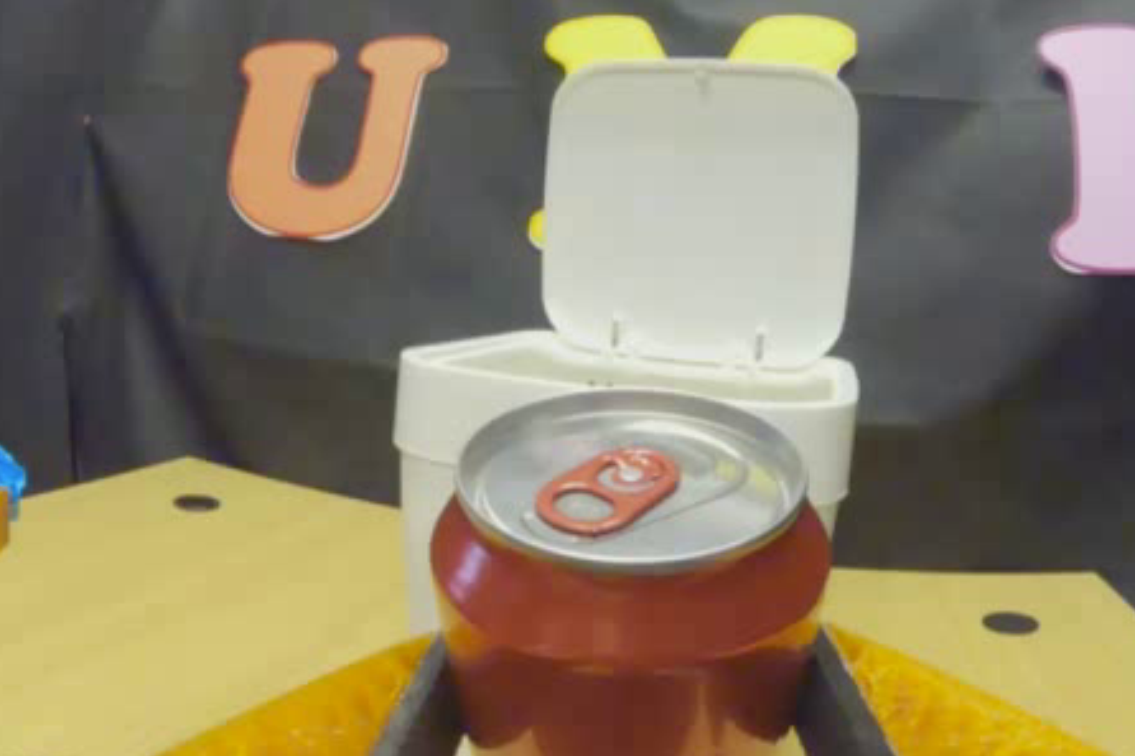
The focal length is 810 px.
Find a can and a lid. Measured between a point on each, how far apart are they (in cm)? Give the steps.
Can: at (627, 540), depth: about 10.6 cm
Lid: at (696, 146), depth: about 49.2 cm
Difference in the image plane: about 13.7 cm
Depth difference = 49.2 - 10.6 = 38.6 cm
Total distance = sqrt(difference in the image plane^2 + depth difference^2) = sqrt(13.7^2 + 38.6^2) = 41.0 cm
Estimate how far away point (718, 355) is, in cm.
50.8
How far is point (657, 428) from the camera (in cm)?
13.4
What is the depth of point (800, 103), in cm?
46.8
